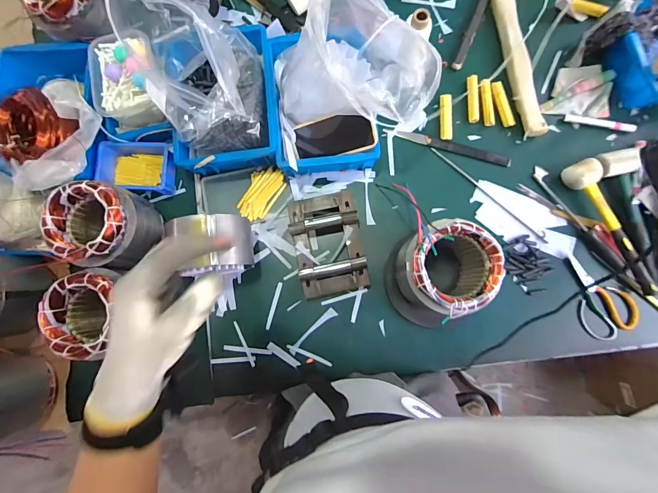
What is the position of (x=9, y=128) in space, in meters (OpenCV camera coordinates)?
(-0.658, -0.244, 0.718)

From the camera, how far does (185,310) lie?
26.4cm

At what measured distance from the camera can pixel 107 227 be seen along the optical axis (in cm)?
57.3

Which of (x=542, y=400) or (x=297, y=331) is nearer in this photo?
(x=297, y=331)

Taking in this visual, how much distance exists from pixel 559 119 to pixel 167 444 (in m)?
1.711

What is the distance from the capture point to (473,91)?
75.6 cm

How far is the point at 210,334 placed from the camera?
0.713 meters

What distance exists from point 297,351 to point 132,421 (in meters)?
0.440

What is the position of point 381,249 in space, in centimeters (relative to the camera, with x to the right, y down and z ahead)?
(11.2, 0.6, 74.4)

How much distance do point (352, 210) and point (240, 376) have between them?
0.406m

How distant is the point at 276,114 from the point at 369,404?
0.538 m

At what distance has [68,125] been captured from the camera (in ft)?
2.290

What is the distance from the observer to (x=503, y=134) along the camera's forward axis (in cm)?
75.3

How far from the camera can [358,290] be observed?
0.724m

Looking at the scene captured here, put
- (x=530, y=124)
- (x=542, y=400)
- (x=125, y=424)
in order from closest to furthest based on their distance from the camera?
(x=125, y=424) < (x=530, y=124) < (x=542, y=400)

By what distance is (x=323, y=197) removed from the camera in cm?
71.2

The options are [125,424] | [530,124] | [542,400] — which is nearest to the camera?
[125,424]

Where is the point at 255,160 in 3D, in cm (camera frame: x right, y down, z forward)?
(-15.8, -18.4, 75.0)

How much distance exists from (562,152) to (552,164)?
37mm

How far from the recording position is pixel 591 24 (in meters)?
0.762

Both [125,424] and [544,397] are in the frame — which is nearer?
[125,424]

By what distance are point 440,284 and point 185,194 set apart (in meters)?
0.577

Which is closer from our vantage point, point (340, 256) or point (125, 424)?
point (125, 424)
